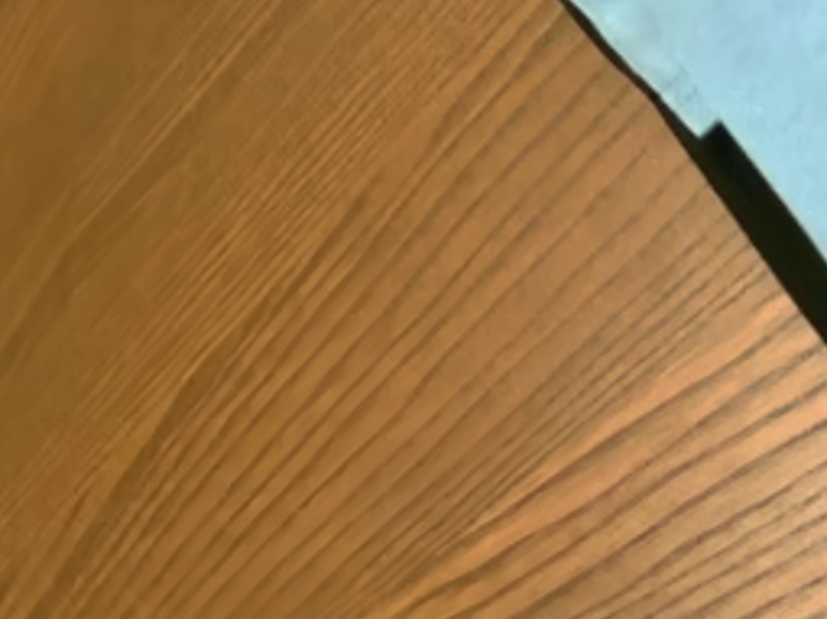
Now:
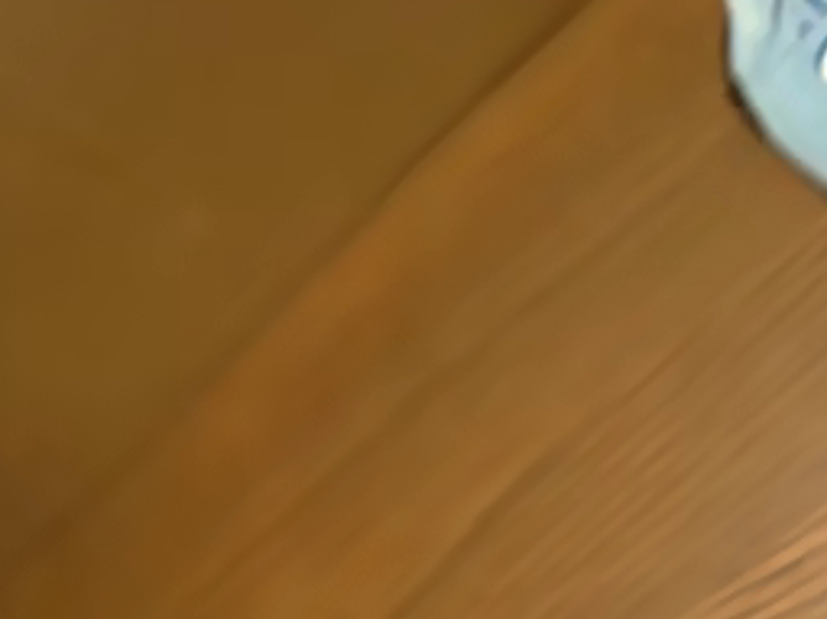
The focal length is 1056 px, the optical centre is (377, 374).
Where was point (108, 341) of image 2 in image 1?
out of view
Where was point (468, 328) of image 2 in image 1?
[106, 182]
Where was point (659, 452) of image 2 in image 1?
[328, 379]
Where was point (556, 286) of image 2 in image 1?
[199, 118]
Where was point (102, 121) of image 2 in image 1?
out of view
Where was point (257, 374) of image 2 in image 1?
out of view
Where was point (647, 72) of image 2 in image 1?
out of view
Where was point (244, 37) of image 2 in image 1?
out of view
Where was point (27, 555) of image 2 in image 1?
out of view
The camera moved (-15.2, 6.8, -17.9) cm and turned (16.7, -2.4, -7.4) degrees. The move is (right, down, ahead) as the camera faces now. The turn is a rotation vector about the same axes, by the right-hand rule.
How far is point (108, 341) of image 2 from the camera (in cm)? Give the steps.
Same point in image 1: out of view, so can't triangulate
Depth by eye ≈ 75.6 cm
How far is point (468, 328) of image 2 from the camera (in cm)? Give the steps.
Same point in image 1: (106, 182)
Lens distortion: small
With the camera's turn undone = (106, 182) rotated by (-16.7, 2.4, 7.4) degrees = (163, 462)
Parallax in x = 163 - 468 = -305 px
Pixels from centre = 163 - 377 = -214 px
Depth = (focal length × move right - pixels from centre × move ahead) / parallax = (1056 × (-15.2) - (-214) × (-17.9)) / (-305) = (-16051.2 - 3830.6) / (-305) = -19881.8 / (-305) = 65.2 cm
